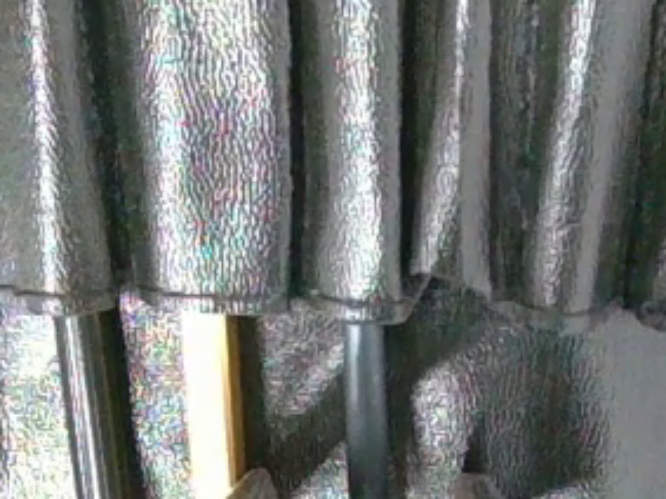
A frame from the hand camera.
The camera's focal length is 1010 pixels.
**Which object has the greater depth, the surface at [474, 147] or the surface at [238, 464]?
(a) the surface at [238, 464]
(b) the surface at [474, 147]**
a

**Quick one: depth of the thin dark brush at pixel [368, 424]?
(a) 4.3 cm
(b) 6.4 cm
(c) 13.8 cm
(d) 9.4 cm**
c

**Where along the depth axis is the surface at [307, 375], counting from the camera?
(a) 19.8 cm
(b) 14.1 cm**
b

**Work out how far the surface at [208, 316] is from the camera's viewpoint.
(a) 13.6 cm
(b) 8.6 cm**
a

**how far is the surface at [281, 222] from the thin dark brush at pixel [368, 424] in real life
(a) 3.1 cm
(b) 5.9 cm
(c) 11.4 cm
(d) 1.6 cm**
a

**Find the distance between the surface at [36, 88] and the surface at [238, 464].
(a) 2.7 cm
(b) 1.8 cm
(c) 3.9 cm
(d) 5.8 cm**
d

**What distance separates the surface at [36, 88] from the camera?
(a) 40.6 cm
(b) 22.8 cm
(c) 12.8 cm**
c

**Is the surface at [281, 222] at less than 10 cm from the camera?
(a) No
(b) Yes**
a

